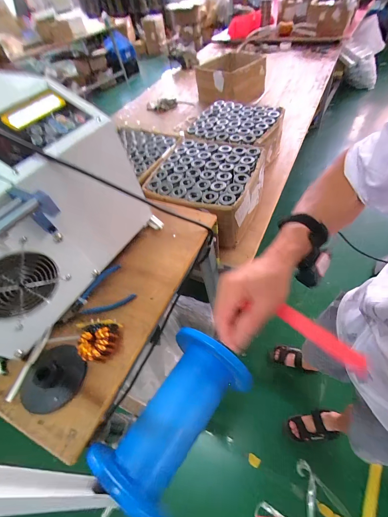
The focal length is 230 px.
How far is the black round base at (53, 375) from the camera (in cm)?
37.4
